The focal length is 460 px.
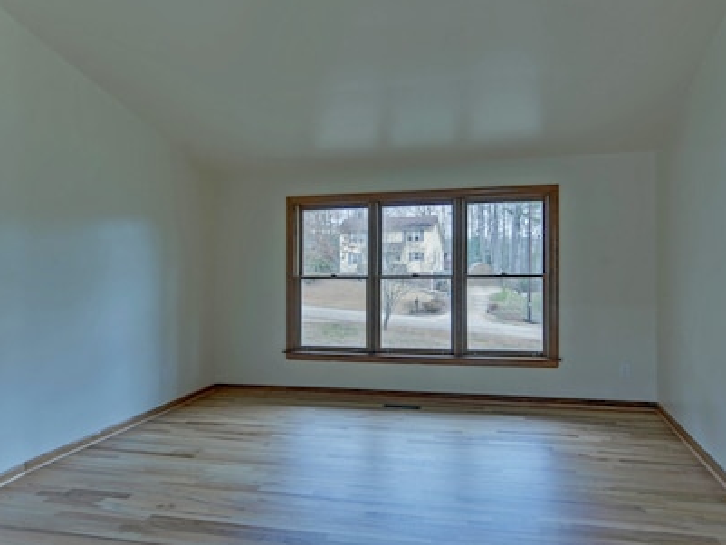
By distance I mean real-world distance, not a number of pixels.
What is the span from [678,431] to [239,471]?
10.2ft

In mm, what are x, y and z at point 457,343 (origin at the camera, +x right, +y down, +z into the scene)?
(966, 702, 4408)

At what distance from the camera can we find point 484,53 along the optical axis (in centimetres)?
279

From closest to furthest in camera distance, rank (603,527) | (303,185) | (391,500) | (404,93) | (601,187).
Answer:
(603,527) → (391,500) → (404,93) → (601,187) → (303,185)

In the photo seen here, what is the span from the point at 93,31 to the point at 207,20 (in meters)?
0.80

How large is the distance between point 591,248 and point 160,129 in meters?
4.00

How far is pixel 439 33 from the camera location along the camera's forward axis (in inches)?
106

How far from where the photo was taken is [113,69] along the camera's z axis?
3551 mm

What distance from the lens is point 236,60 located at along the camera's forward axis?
323 centimetres

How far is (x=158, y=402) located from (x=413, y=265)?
263cm

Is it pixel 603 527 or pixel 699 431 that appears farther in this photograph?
pixel 699 431

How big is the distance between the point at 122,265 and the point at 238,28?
2.10 meters

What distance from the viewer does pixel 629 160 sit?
3.83 m

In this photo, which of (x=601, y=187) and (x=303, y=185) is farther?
(x=303, y=185)

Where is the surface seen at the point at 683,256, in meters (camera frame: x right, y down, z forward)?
(2.35, -0.12, 3.00)

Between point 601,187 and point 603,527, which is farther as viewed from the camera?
point 601,187

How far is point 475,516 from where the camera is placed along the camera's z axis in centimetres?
219

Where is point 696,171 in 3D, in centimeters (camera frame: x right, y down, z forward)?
(223, -68, 275)

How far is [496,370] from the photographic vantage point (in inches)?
166

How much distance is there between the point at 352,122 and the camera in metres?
3.80

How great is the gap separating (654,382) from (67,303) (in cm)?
470

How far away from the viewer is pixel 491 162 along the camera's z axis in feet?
14.0

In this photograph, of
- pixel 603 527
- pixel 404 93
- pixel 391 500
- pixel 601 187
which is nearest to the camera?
pixel 603 527
